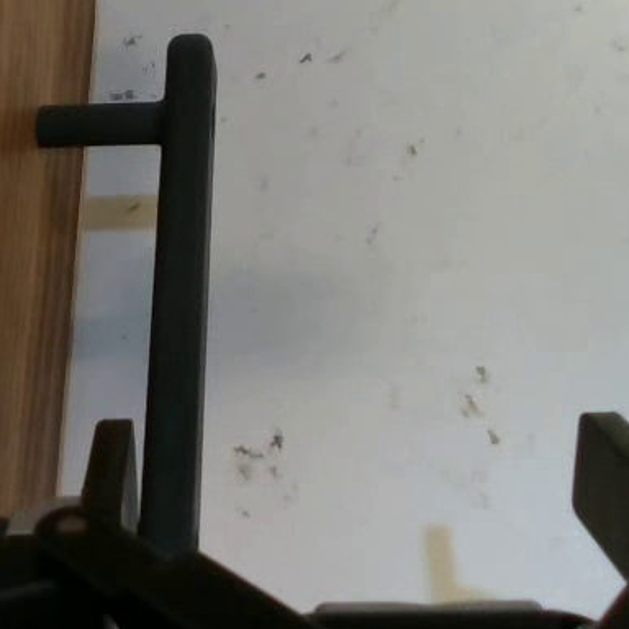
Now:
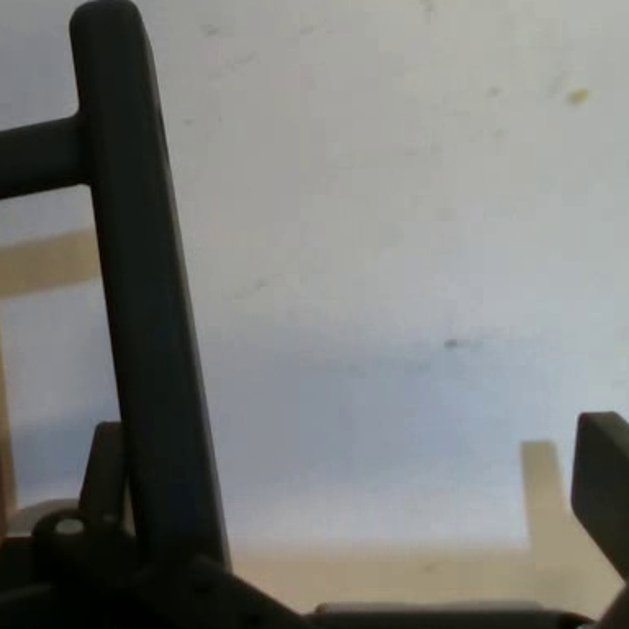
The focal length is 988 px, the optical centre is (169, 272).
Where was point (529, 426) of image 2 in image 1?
out of view
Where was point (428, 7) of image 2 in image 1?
out of view
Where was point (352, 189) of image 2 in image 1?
out of view
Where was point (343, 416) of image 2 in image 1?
out of view
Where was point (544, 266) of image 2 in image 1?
out of view
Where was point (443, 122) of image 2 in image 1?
out of view
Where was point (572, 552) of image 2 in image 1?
out of view
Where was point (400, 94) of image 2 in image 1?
out of view
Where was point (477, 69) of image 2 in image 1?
out of view
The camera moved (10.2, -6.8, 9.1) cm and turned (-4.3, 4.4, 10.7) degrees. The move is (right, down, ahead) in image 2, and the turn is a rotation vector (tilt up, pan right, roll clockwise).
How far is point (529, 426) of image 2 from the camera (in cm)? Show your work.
Same point in image 1: out of view, so can't triangulate
Estimated depth: about 22.8 cm
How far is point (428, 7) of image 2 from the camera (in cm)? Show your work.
Same point in image 1: out of view, so can't triangulate
Estimated depth: about 25.7 cm
